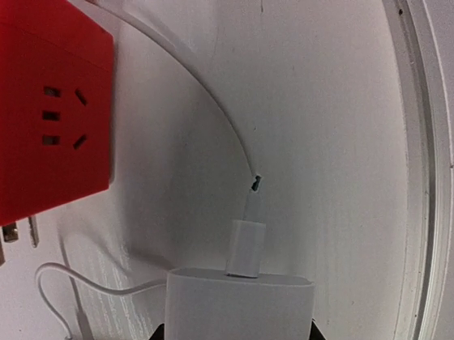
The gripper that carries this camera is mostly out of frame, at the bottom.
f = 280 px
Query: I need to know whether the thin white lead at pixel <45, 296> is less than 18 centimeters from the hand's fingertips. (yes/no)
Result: Yes
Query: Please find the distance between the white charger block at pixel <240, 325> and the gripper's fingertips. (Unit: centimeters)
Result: 3.2
